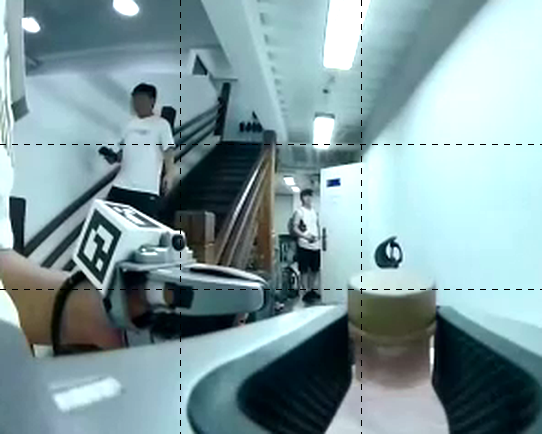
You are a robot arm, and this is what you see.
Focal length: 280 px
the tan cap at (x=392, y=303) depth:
0.08 meters
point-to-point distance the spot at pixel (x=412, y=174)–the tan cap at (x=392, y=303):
1.92 meters
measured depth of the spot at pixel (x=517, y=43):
0.58 meters
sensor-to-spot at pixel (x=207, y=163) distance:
4.91 meters
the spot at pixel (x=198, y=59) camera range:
6.28 meters
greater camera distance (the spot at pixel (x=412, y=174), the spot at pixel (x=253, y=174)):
the spot at pixel (x=253, y=174)
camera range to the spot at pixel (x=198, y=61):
6.29 meters
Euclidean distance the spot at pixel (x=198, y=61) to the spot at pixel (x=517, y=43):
6.94 meters
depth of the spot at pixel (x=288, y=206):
5.09 meters
